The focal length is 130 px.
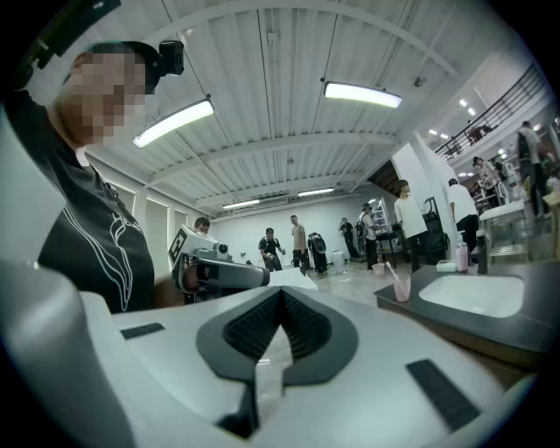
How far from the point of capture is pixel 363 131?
6.574ft

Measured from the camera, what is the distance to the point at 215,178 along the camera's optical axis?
8.548 feet

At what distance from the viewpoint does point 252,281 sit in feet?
0.50

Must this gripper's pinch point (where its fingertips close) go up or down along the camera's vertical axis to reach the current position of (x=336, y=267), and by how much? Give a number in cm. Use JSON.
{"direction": "down", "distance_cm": 148.7}

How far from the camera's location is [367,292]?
1.81 meters

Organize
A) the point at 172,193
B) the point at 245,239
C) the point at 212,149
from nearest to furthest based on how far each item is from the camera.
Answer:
the point at 212,149, the point at 172,193, the point at 245,239

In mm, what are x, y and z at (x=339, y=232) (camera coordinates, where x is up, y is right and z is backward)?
(-382, 2124, -4532)

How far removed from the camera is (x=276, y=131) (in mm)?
1859

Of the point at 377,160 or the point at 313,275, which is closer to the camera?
the point at 377,160

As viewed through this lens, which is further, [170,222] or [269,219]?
[269,219]

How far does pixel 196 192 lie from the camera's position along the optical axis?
318.6cm

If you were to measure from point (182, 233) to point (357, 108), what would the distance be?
258.3 centimetres

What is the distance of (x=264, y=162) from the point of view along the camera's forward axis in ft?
8.60

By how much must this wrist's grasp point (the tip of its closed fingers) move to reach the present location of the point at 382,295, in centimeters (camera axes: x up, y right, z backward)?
(-29.5, 49.1, -37.5)

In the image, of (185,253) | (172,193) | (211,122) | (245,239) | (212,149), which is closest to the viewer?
(185,253)

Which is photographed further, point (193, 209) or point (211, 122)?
point (193, 209)

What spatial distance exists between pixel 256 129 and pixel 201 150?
3.265 ft

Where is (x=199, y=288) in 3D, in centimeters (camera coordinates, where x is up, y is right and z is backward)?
(-9.8, -11.8, -16.4)

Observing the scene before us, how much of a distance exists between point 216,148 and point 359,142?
258.3 centimetres

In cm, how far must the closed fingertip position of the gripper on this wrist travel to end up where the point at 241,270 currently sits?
6.2

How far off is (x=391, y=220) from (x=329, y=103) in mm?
4275

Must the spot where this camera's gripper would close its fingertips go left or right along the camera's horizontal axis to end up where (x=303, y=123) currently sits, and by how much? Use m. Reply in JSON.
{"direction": "right", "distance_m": 0.362}

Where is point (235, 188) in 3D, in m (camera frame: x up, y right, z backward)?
(0.918, -1.231, -3.464)

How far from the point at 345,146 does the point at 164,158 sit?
3.50 meters

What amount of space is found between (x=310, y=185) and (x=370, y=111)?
247.0 centimetres

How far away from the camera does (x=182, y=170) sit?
76.01 inches

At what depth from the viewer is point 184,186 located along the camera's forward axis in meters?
2.72
